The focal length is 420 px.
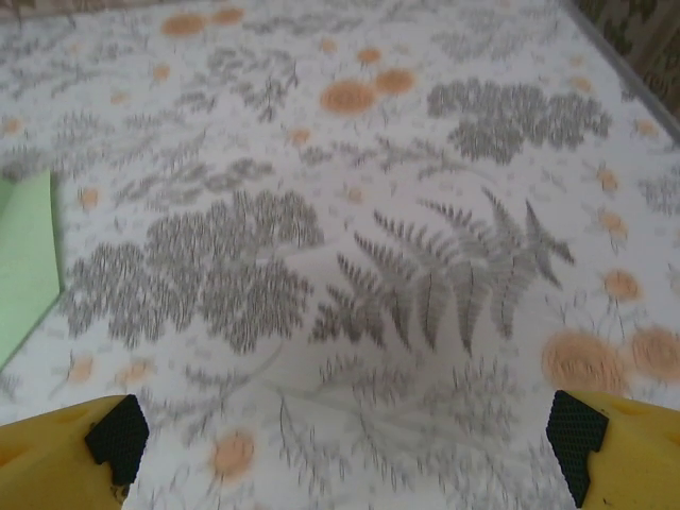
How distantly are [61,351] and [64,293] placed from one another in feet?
0.116

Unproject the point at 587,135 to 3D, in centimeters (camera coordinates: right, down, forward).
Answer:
(17.2, -8.4, 29.0)

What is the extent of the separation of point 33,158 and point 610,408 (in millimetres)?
359

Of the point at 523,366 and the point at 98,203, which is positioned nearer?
the point at 523,366

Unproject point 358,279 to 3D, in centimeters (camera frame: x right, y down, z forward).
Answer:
(0.9, 1.4, 23.6)

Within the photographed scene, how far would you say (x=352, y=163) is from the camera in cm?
28.2

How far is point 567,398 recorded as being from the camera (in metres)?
0.087

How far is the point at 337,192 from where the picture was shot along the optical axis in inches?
10.58

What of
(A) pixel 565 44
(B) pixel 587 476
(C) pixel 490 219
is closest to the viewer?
(B) pixel 587 476

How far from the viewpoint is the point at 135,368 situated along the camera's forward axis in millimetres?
213

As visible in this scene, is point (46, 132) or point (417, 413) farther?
point (46, 132)

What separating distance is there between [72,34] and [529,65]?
40.0 centimetres

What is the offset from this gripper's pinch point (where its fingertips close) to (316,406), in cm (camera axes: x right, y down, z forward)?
(-1.4, 3.8, 10.8)

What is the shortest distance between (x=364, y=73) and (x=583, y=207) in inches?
7.52

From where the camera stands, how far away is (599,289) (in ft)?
0.750

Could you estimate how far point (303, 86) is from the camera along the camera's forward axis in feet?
1.067

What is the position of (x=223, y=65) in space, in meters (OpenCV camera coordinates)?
(-0.099, -0.157, 0.342)

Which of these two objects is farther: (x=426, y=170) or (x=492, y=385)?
(x=426, y=170)

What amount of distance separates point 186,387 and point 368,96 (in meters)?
0.239

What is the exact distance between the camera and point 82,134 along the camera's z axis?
0.997 ft

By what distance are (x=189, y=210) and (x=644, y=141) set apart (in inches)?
12.32

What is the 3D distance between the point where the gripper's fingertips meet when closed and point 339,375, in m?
0.118

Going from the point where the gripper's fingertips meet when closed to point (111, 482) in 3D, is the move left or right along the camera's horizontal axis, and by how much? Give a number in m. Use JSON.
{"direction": "left", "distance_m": 0.047}

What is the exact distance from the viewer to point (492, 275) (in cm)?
23.5

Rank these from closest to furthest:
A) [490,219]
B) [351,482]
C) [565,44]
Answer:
[351,482] → [490,219] → [565,44]

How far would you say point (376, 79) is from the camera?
12.90 inches

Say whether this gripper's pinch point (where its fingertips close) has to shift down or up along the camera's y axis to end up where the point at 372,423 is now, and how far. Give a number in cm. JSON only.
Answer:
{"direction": "down", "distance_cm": 4.4}
